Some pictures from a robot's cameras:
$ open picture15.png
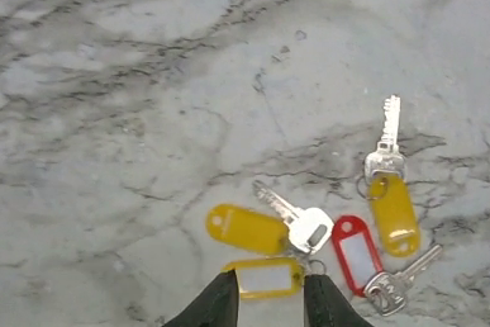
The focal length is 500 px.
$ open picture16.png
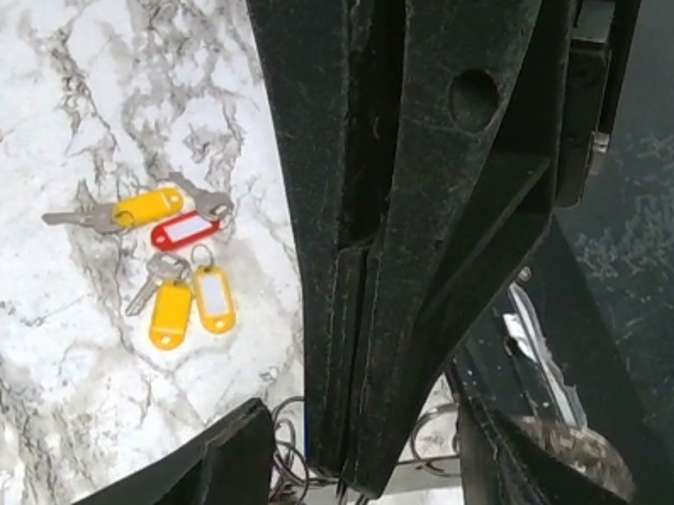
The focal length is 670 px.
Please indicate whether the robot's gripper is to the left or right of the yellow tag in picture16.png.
right

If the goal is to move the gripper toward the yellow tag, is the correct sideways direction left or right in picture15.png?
right

